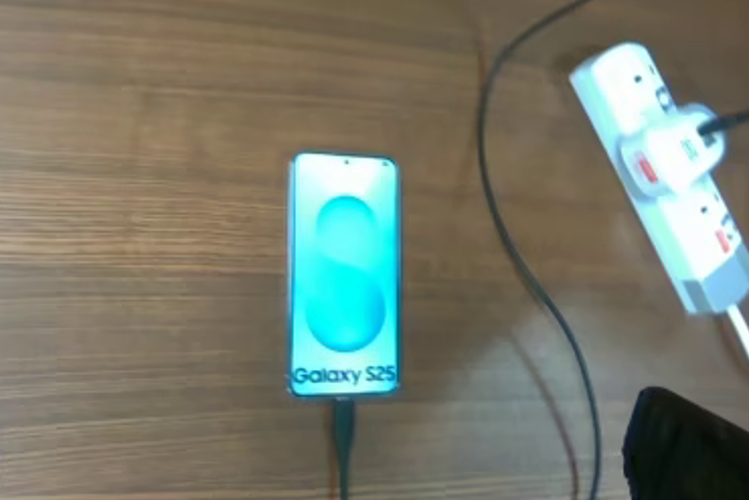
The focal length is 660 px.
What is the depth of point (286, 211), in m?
0.403
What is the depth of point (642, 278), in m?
0.483
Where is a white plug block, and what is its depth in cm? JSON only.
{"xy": [620, 86], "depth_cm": 47.0}
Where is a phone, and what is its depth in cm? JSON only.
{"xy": [345, 187], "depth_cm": 40.9}
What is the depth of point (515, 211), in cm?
45.6
